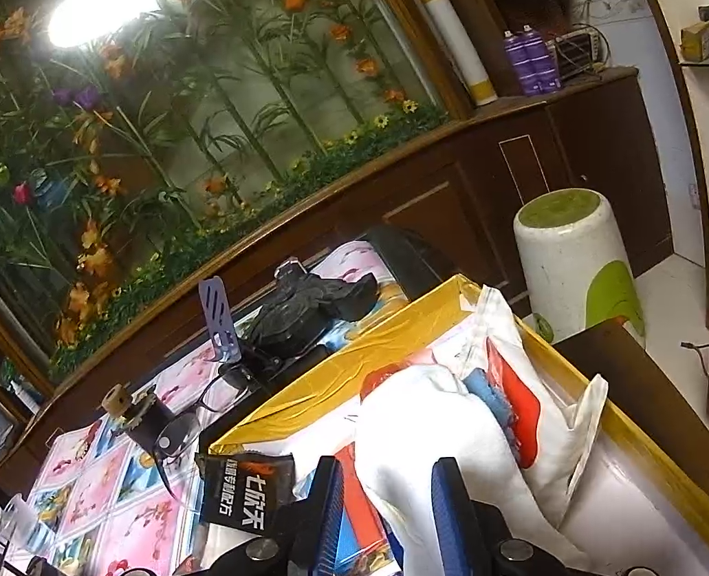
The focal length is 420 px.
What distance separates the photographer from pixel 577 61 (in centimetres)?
107.6

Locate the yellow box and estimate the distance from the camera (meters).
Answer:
(700, 517), 0.090 meters

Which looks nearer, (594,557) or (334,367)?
(594,557)

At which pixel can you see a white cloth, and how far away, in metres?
[432,434], 0.134 metres

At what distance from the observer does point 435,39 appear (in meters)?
1.139

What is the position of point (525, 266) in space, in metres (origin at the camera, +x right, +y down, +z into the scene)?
(0.457, -0.068, 1.073)

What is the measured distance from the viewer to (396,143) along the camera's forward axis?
1.279m

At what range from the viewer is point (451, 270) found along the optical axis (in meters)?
0.443

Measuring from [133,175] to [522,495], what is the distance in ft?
4.640

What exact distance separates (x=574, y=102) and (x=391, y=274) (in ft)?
3.280

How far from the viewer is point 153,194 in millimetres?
1259

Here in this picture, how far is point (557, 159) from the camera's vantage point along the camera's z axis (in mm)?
1145

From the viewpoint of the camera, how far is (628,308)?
39.65 inches

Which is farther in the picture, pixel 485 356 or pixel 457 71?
pixel 457 71

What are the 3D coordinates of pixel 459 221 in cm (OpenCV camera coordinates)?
(33.8, -22.1, 134.1)

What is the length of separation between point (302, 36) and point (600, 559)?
142.3 cm

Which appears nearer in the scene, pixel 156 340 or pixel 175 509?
pixel 175 509

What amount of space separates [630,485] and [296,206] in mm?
1230

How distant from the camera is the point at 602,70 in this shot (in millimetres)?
1101
